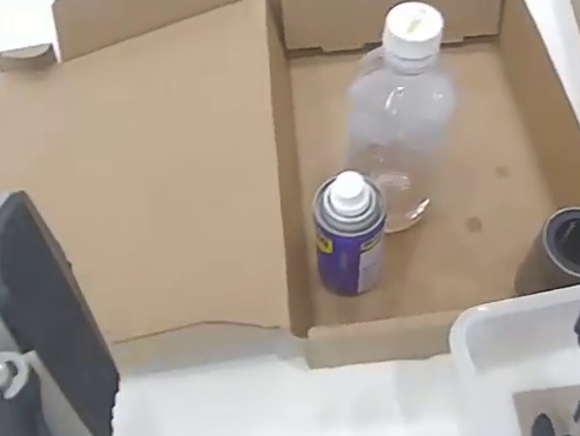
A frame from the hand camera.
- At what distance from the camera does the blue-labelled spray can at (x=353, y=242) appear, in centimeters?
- 33.8cm
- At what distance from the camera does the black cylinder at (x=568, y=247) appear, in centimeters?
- 35.4cm
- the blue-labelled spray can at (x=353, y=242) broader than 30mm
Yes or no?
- yes
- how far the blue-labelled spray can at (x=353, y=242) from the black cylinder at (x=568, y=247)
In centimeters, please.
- 13.7cm
